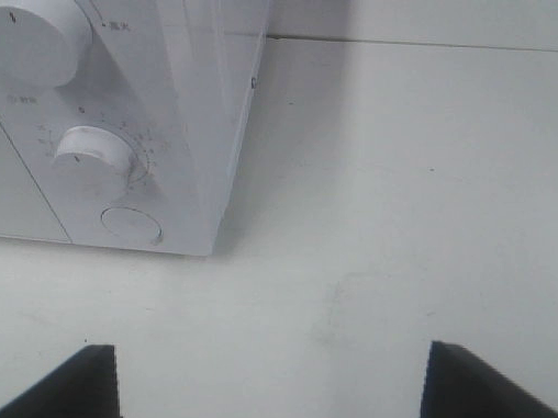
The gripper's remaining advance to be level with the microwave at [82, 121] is 0.165 meters.
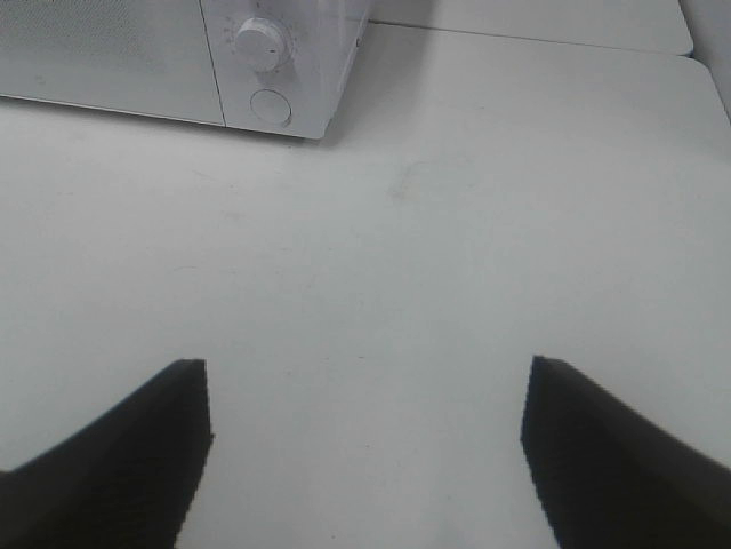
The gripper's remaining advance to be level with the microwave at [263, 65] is 0.375 meters.
